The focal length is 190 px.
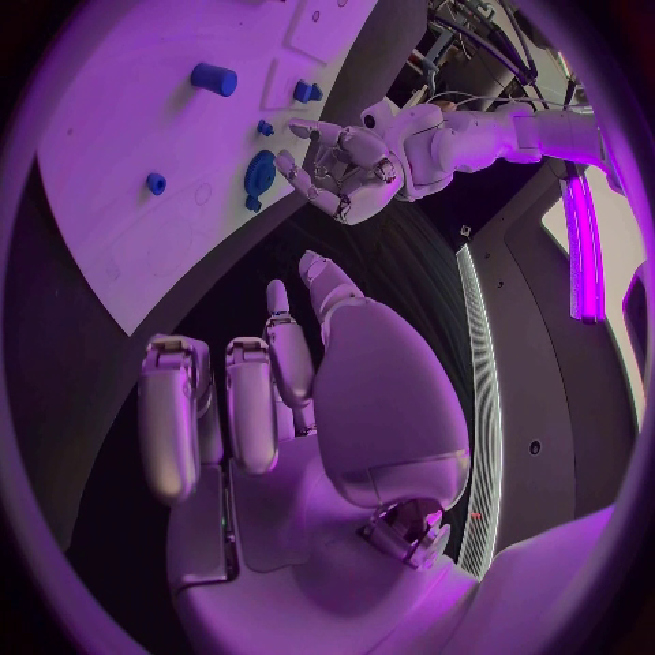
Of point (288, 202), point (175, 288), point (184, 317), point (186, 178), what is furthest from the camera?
point (288, 202)

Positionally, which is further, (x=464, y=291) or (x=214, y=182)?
(x=464, y=291)

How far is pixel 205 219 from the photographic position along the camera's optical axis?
7.57 inches

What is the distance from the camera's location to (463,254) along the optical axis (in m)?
2.62

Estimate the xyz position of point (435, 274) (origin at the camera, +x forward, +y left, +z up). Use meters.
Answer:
(1.758, -1.246, 0.447)

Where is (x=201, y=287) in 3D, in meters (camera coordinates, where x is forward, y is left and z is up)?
(0.281, 0.213, 0.055)

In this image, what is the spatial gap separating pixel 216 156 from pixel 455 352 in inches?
75.68

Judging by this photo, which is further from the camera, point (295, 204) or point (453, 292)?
point (453, 292)

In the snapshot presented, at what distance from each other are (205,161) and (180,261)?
0.352 ft

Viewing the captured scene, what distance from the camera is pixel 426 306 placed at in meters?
1.38

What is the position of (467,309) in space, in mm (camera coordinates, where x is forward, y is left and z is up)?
(2081, -2018, 188)

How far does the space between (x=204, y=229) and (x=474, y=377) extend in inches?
90.03

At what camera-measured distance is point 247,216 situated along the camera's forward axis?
0.922 feet

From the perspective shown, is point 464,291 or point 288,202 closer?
point 288,202

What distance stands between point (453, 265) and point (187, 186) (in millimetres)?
3243

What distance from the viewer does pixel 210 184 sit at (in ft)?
0.55

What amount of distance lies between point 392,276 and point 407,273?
258mm

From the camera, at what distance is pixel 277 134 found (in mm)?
207

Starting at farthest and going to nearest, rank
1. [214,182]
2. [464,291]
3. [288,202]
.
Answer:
[464,291] > [288,202] > [214,182]

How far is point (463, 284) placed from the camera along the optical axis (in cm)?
233.6

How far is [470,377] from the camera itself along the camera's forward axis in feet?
5.01

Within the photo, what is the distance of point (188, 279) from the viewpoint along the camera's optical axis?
23.8 centimetres

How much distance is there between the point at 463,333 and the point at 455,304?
0.29 m
